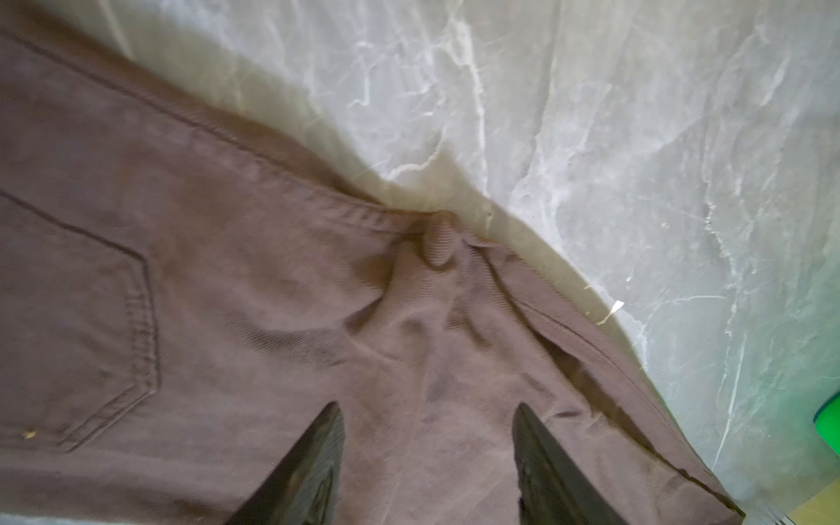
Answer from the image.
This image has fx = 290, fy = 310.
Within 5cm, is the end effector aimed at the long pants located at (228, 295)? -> Nope.
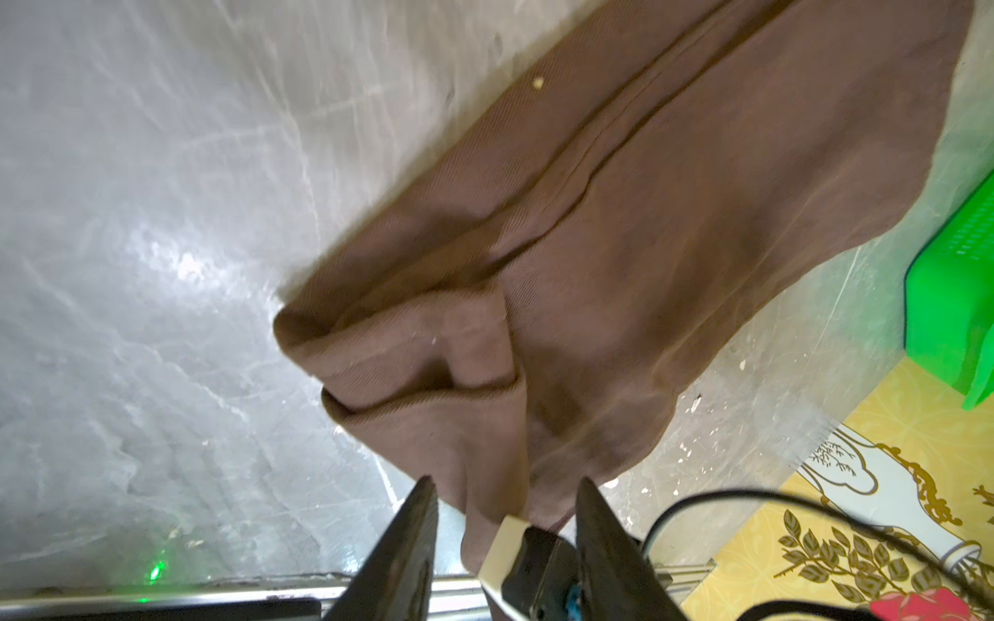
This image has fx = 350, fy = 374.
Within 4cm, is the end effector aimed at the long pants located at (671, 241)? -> Nope.
